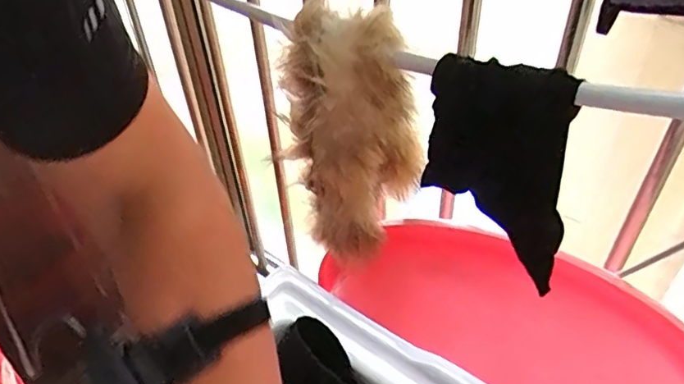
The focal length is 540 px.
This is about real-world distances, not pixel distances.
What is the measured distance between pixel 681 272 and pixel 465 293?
361 millimetres

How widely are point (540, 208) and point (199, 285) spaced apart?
0.886ft

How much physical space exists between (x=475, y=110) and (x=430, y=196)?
0.30 meters

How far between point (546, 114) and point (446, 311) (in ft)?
0.95

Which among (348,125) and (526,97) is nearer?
(526,97)

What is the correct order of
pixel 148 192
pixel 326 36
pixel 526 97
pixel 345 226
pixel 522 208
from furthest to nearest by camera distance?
pixel 345 226 → pixel 326 36 → pixel 522 208 → pixel 526 97 → pixel 148 192

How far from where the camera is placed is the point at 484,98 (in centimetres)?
42.6

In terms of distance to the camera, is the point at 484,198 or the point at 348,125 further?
the point at 348,125

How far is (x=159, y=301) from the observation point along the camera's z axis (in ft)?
1.09

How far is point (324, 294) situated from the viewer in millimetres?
560

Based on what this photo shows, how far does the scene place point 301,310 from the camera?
52.0cm

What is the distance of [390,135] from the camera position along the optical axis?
55.0 cm

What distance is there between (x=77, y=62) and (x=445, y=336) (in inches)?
18.00

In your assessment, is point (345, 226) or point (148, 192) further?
point (345, 226)

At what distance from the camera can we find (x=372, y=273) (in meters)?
0.64

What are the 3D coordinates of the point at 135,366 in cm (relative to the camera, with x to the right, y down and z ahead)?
(-13.1, 11.0, 33.8)

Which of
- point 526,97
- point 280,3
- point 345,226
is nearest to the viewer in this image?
point 526,97

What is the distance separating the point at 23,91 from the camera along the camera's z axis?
36.7cm

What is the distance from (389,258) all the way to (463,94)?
250mm

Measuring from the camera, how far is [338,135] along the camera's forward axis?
0.55m

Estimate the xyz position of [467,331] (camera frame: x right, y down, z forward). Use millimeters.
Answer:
(137, 153, 599)

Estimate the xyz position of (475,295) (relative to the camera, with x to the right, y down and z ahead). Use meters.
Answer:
(0.144, 0.112, 0.589)

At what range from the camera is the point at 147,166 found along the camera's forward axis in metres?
0.32
